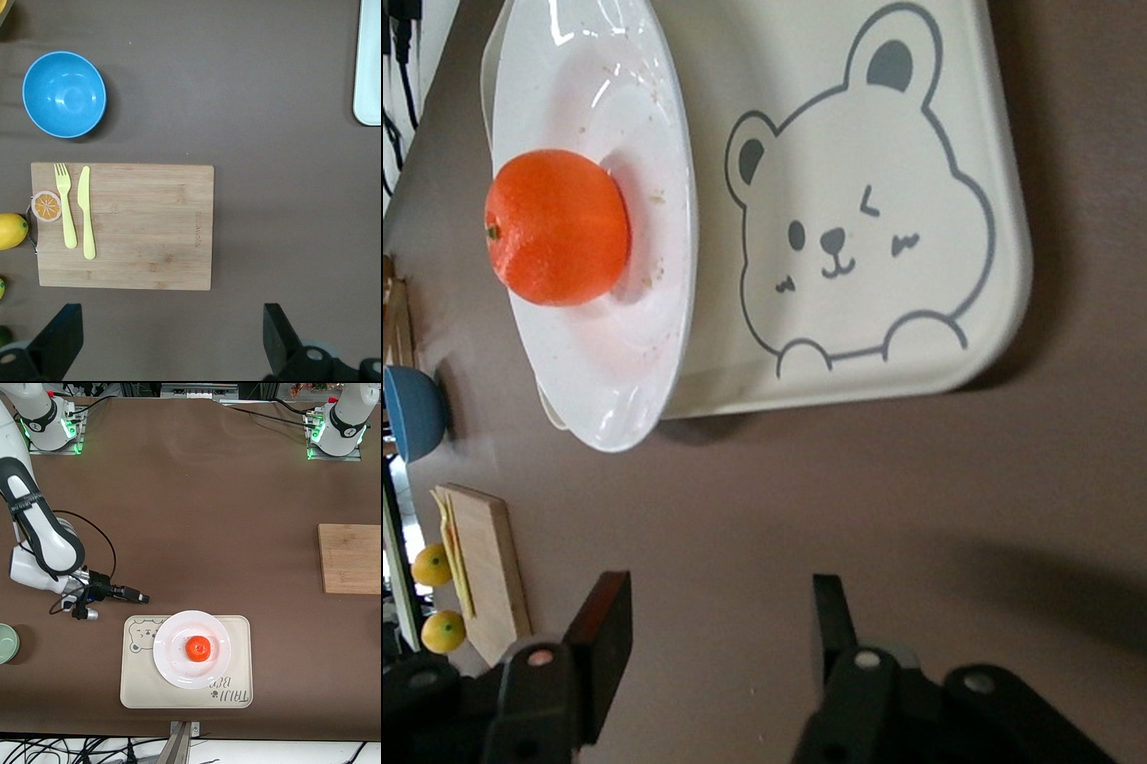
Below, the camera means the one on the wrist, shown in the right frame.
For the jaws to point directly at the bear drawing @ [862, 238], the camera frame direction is up.
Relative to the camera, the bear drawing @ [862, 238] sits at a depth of 19.8 cm.
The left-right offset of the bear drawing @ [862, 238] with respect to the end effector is 4.3 cm to the right.
